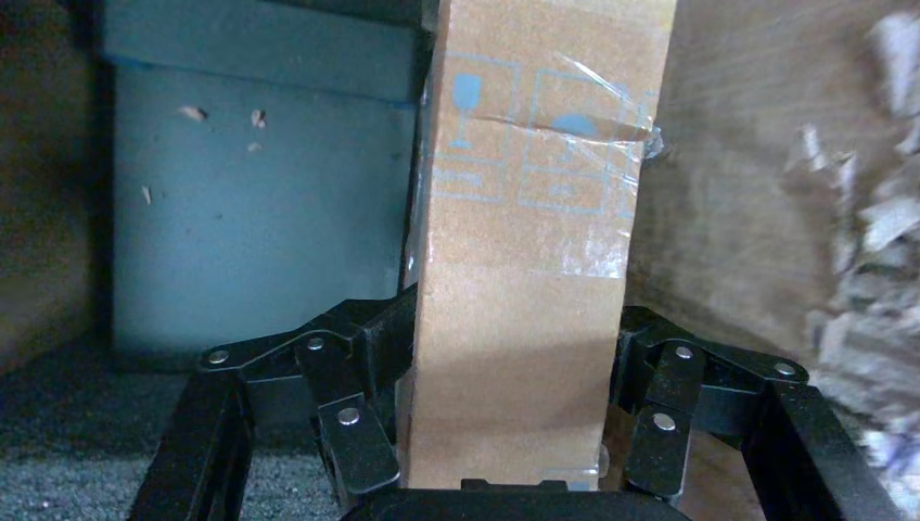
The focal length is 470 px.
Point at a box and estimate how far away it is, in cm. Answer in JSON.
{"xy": [547, 70], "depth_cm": 10.9}
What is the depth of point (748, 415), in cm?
10.5
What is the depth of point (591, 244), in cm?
11.7
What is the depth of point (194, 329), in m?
0.29
